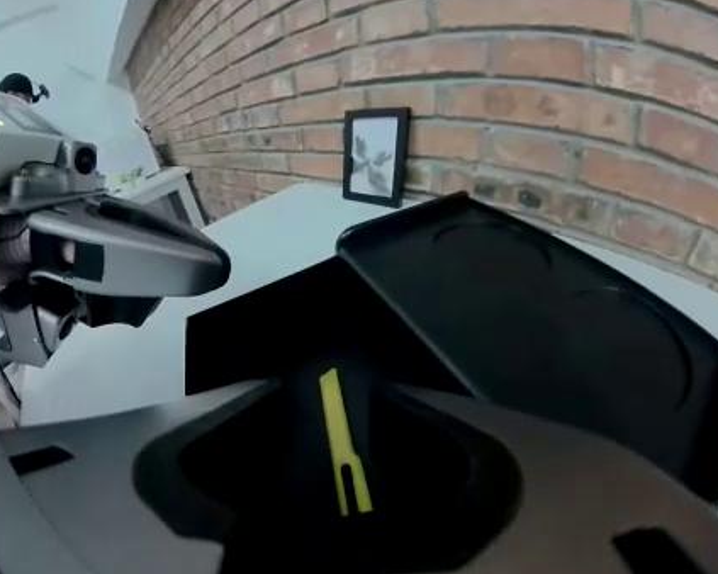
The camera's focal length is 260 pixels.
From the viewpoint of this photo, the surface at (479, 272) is 15.0 cm away.
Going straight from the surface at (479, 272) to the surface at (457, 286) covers 2.0 cm.
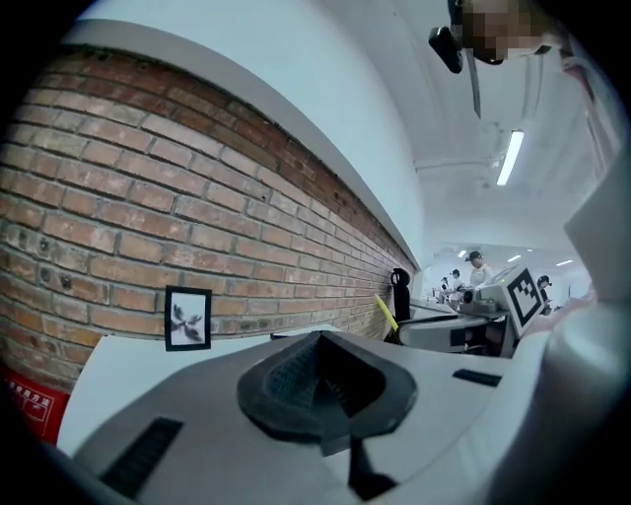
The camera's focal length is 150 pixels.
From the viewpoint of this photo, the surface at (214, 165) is 31.4 cm away.
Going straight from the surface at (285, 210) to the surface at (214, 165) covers 25.8 cm.
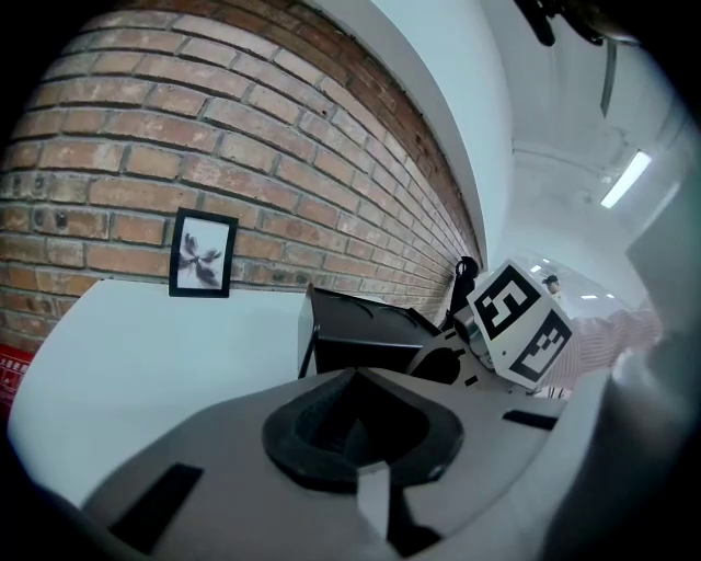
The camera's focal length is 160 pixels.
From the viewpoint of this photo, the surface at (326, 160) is 33.1 cm away.
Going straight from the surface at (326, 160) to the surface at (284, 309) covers 35.4 cm.
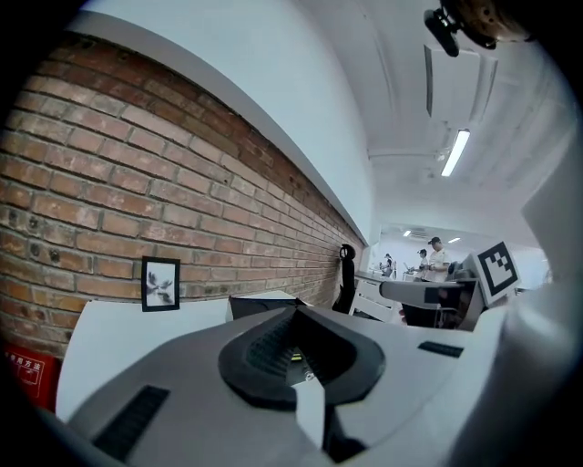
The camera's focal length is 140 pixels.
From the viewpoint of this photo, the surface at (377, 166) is 255.1 cm away.
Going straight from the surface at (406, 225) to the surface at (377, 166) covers 159.5 cm.
